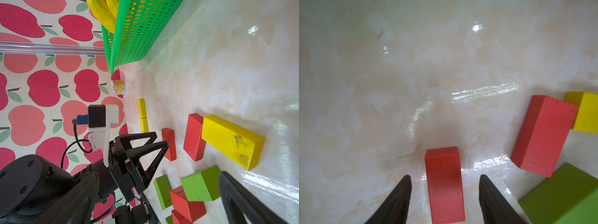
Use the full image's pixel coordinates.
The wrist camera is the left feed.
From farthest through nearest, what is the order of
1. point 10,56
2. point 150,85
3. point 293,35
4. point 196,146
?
1. point 10,56
2. point 150,85
3. point 196,146
4. point 293,35

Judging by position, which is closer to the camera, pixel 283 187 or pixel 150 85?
pixel 283 187

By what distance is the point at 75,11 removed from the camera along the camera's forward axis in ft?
1.72

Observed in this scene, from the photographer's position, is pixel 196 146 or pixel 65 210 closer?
pixel 65 210

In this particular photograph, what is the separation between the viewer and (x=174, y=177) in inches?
11.22

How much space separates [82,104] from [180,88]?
0.73 metres

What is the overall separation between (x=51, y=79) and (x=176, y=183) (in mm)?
828

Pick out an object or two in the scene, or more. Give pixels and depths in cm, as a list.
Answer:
- yellow block [232,141]: 12.5 cm

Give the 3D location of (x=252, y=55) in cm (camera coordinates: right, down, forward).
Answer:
(9.6, -4.9, 10.8)

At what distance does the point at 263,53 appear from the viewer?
0.10 m

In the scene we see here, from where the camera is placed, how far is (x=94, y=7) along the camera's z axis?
21.9 cm

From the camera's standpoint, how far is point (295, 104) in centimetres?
8.8

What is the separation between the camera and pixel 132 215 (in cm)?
50.0

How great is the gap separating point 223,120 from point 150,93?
0.755ft

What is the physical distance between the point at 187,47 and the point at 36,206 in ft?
0.89

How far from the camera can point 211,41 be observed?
14.7cm

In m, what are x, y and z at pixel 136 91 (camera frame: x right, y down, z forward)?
(-0.047, -0.072, 0.475)

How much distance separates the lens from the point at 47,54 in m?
0.74
